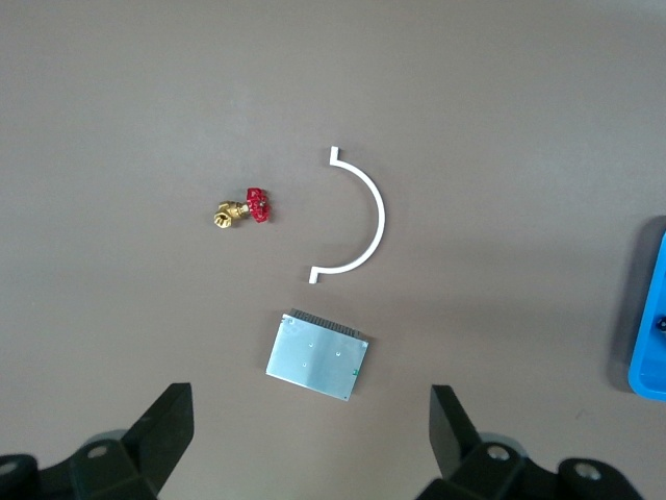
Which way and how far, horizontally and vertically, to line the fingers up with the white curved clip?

1.0 cm to the right and 15.5 cm up

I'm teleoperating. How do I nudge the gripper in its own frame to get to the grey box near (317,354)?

1.7 cm to the left, 12.1 cm down and 41.7 cm forward

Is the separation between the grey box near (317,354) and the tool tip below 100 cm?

yep

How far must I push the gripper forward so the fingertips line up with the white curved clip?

around 41.4 cm

